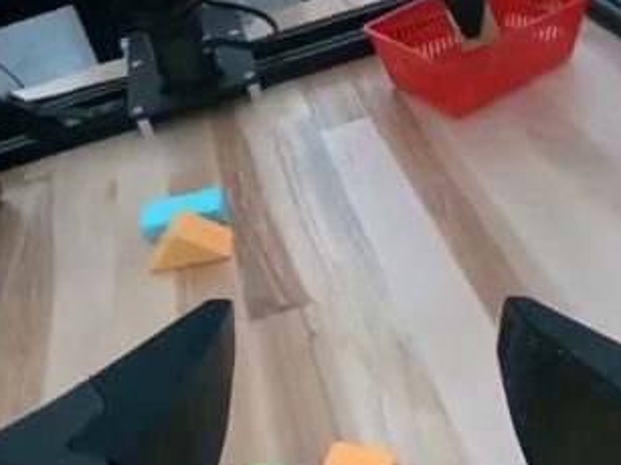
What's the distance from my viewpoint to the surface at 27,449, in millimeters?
60 mm.
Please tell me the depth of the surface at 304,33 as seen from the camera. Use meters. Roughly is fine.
0.65 m.
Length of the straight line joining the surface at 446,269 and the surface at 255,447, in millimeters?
154 mm.
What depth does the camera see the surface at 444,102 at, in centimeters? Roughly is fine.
51 cm.
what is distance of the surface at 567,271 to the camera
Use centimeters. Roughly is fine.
38 cm.
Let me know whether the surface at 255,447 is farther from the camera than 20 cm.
Yes.
